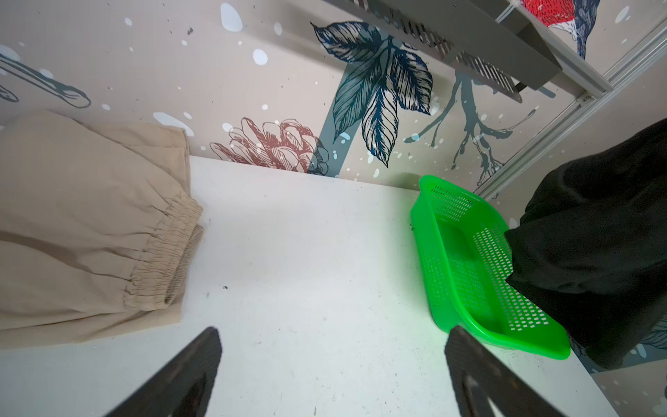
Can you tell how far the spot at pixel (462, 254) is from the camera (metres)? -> 0.609m.
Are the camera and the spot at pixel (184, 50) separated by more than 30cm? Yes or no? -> yes
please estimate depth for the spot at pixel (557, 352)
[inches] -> Around 15.9in.
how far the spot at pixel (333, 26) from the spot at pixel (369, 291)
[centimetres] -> Around 43.6cm, point to point.
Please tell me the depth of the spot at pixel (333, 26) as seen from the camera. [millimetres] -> 390mm or so.
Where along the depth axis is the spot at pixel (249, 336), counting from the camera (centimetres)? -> It's 31.7cm away.
